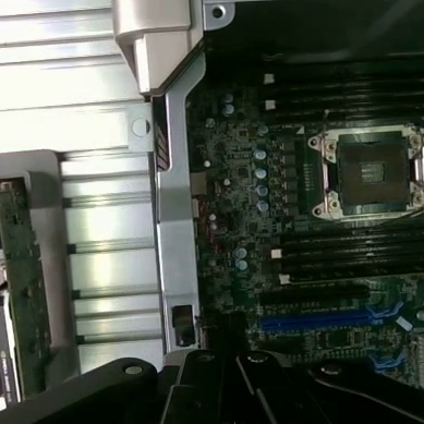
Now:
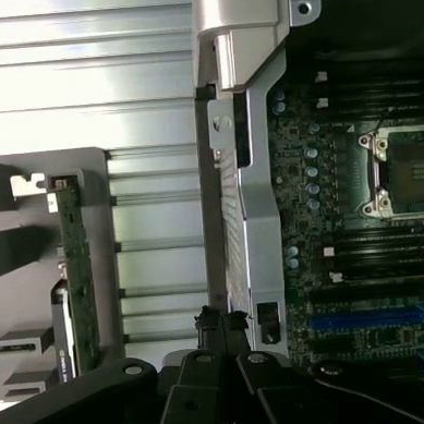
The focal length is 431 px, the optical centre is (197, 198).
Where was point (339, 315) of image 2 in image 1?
[289, 317]
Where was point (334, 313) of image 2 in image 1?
[284, 314]
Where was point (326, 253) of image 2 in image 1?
[273, 255]
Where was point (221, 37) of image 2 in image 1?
[138, 41]
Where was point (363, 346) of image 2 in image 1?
[314, 347]
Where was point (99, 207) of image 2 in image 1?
[51, 209]
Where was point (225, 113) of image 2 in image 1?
[144, 117]
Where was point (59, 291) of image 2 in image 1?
[1, 293]
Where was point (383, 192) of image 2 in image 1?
[332, 194]
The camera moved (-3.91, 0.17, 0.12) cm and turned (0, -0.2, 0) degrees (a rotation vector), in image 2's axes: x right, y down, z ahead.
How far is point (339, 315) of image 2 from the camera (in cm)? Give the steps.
In image 1: (289, 317)
Lens distortion: small
Without the rotation = (289, 317) rotated by (0, 0.2, 0) degrees = (291, 317)
Disparity in x = 291 - 339 = -48 px
Pixels from centre = 291 - 197 = 94 px
Depth = (focal length * move right - pixels from centre * move ahead) / disparity = (431 * (-3.91) - 94 * 0.12) / (-48) = (-1685.21 - 11.28) / (-48) = -1696.49 / (-48) = 35.3 cm
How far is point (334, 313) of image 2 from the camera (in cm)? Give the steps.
In image 1: (284, 314)
Lens distortion: small
Without the rotation = (284, 314) rotated by (0, 0.2, 0) degrees = (286, 314)
Disparity in x = 286 - 334 = -48 px
Pixels from centre = 286 - 197 = 89 px
Depth = (focal length * move right - pixels from centre * move ahead) / disparity = (431 * (-3.91) - 89 * 0.12) / (-48) = (-1685.21 - 10.68) / (-48) = -1695.89 / (-48) = 35.3 cm
